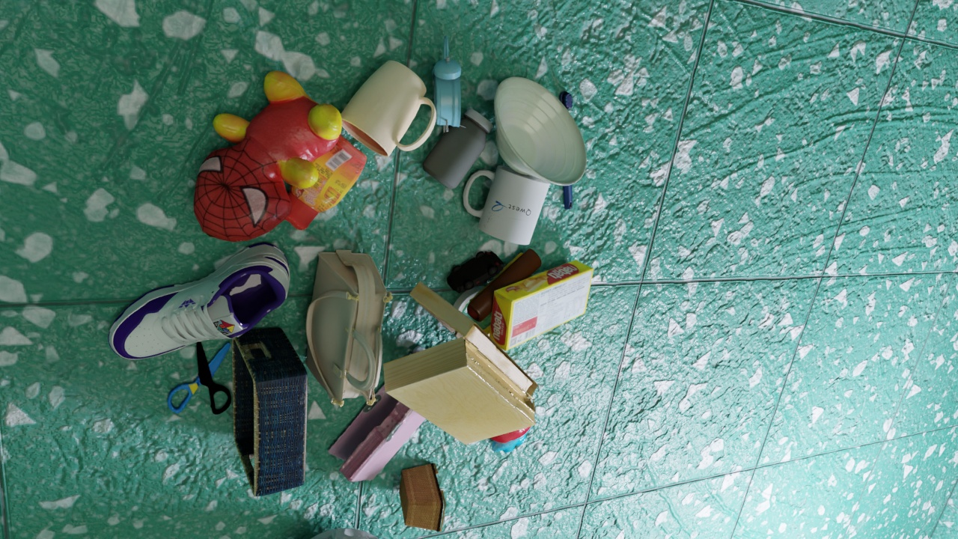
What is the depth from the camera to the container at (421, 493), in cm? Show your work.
Edges: (416, 466), (427, 529)
Physical span across the view ≈ 11.0 cm
Span in pixels = √((427 − 416)² + (529 − 466)²) = 64 px
Focal length ≈ 690 px
Distance from the camera = focal length × physical span ÷ span in pixels = 690 × 11.0 ÷ 64 = 118.6 cm
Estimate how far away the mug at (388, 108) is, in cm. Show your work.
Edges: (421, 79), (366, 146)
Physical span across the view ≈ 11.3 cm
Span in pixels = √((421 − 366)² + (146 − 79)²) = 87 px
Distance from the camera = focal length × physical span ÷ span in pixels = 690 × 11.3 ÷ 87 = 89.6 cm
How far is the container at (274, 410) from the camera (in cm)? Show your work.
Edges: (268, 327), (272, 494)
Physical span across the view ≈ 23.0 cm
Span in pixels = √((272 − 268)² + (494 − 327)²) = 167 px
Distance from the camera = focal length × physical span ÷ span in pixels = 690 × 23.0 ÷ 167 = 95.0 cm
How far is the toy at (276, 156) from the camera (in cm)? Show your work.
Edges: (306, 92), (207, 235)
Physical span across the view ≈ 21.2 cm
Span in pixels = √((306 − 207)² + (235 − 92)²) = 174 px
Distance from the camera = focal length × physical span ÷ span in pixels = 690 × 21.2 ÷ 174 = 84.1 cm
